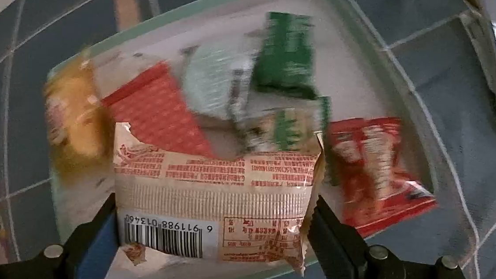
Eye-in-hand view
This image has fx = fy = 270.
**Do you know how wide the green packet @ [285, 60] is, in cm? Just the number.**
4.2

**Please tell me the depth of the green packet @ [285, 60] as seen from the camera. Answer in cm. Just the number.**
20.2

